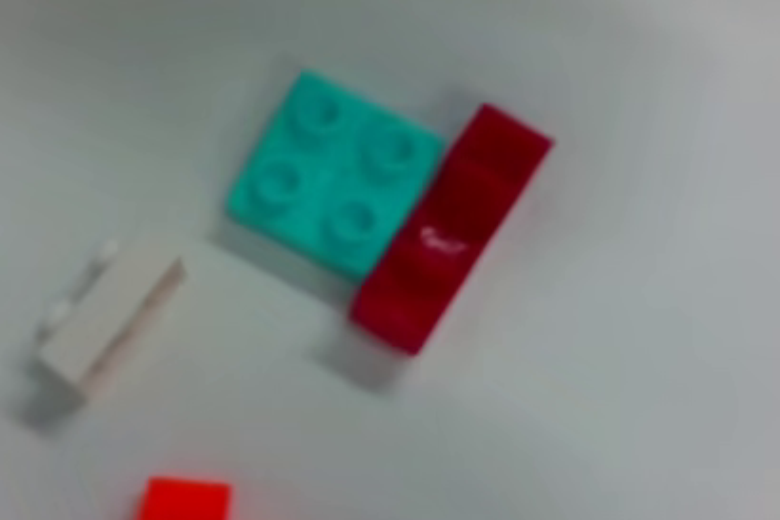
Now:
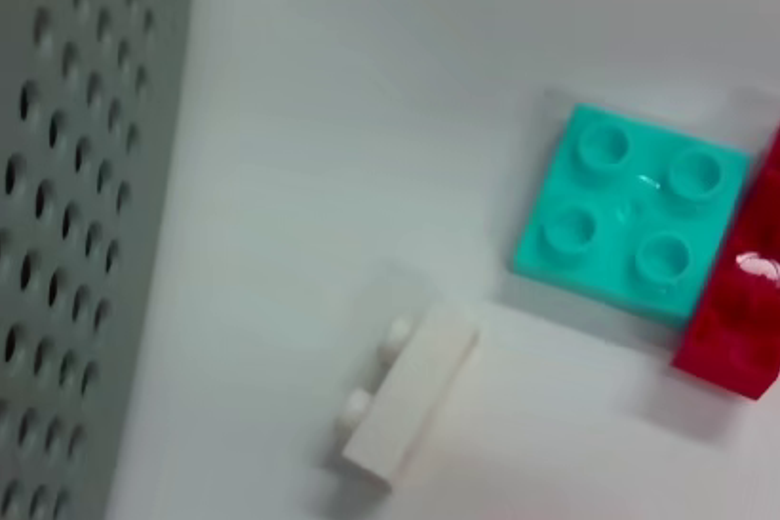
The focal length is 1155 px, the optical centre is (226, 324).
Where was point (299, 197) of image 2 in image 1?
[44, 119]
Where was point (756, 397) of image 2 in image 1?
[413, 352]
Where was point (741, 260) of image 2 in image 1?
[423, 233]
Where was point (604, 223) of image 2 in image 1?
[308, 181]
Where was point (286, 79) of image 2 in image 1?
[49, 7]
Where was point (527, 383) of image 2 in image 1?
[225, 320]
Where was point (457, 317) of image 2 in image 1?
[163, 244]
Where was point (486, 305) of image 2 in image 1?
[201, 244]
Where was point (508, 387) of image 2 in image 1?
[207, 321]
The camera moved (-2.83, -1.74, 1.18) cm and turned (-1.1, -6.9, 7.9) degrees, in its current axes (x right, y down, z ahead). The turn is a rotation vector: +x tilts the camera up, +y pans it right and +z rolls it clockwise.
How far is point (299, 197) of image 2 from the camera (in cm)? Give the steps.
Match in image 1: (44, 119)
Lens distortion: small
With the camera's turn undone = (44, 119) rotated by (1.1, 6.9, -7.9) degrees = (156, 116)
Parallax in x = 156 − 299 = -143 px
Pixels from centre = 156 − 226 = -70 px
Depth = (focal length × move right − pixels from centre × move ahead) ÷ parallax = (1155 × (-2.83) − (-70) × 1.18) ÷ (-143) = (-3268.65 − (-82.6)) ÷ (-143) = -3186.05 ÷ (-143) = 22.3 cm
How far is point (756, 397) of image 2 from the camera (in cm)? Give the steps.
Match in image 1: (413, 352)
Lens distortion: small
With the camera's turn undone = (413, 352) rotated by (1.1, 6.9, -7.9) degrees = (559, 294)
Parallax in x = 559 − 756 = -197 px
Pixels from centre = 559 − 226 = 333 px
Depth = (focal length × move right − pixels from centre × move ahead) ÷ parallax = (1155 × (-2.83) − 333 × 1.18) ÷ (-197) = (-3268.65 − 392.94) ÷ (-197) = -3661.59 ÷ (-197) = 18.6 cm
